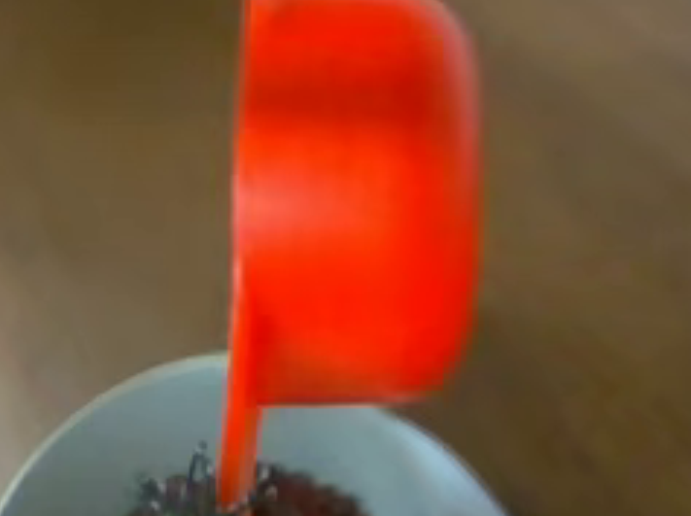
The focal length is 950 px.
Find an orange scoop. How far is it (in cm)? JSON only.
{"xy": [357, 94], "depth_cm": 10.3}
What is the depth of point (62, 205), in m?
0.46
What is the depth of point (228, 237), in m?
0.42
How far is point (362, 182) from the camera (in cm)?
10.0
